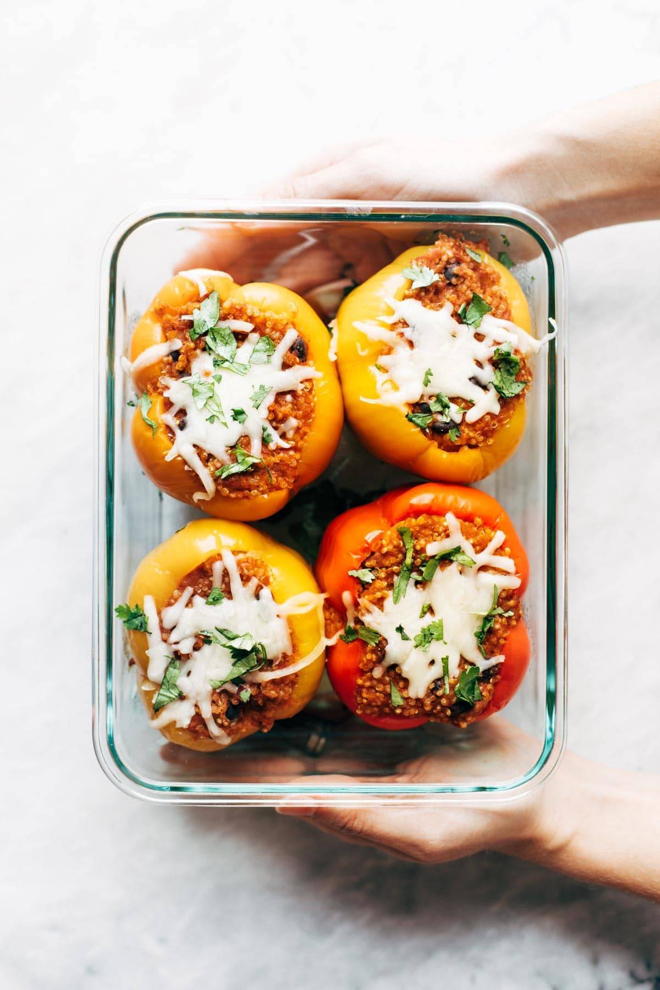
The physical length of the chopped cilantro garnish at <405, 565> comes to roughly 1 inch.
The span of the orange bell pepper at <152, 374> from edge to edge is 3 inches.
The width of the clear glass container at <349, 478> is 7 inches.
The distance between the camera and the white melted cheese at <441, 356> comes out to 18 inches.
